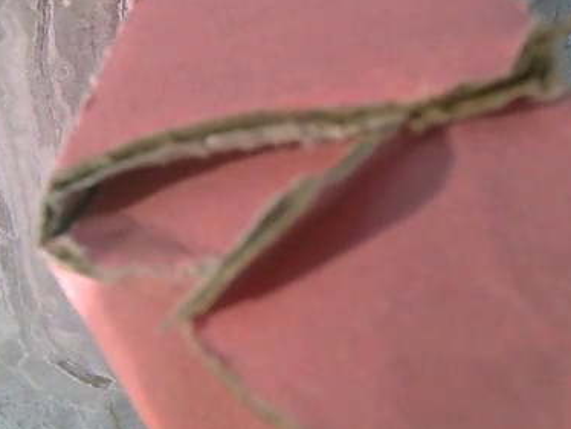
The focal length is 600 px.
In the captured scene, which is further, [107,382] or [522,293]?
[107,382]

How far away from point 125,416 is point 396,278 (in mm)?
217

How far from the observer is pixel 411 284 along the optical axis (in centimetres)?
4.8

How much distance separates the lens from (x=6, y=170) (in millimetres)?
161

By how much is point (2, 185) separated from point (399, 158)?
5.44 inches

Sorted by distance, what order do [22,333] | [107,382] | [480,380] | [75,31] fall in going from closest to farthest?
[480,380] < [75,31] < [22,333] < [107,382]

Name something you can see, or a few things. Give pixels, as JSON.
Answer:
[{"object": "paper box", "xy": [339, 35]}]

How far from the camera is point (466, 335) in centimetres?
4.6

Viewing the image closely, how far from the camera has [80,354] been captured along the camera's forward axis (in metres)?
0.21

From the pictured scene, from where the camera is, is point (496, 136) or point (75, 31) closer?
point (496, 136)

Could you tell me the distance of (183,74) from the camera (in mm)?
55

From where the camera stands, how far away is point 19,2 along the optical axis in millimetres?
138

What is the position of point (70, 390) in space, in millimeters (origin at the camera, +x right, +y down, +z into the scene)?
(-76, 63, 219)

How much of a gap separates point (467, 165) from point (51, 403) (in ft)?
0.68

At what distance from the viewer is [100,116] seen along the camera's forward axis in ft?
0.18

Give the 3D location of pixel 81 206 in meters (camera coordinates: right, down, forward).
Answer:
(-0.017, -0.001, 0.051)

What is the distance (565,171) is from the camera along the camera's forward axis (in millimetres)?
50
